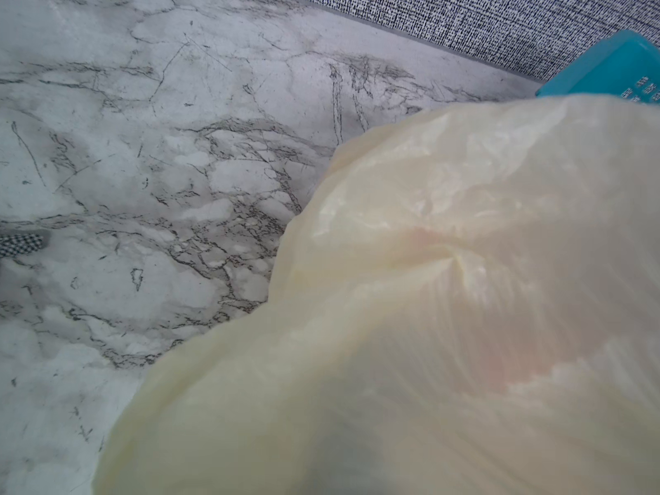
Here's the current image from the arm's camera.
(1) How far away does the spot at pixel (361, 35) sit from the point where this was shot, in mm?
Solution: ~339 mm.
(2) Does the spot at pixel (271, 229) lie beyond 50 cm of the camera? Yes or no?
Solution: No.
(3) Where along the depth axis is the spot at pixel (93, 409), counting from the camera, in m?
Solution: ~0.175 m.
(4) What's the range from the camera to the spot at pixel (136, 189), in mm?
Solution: ~224 mm.
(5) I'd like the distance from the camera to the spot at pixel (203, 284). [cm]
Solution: ~21.2 cm.
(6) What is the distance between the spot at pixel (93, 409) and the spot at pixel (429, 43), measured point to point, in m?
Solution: ~0.494 m.
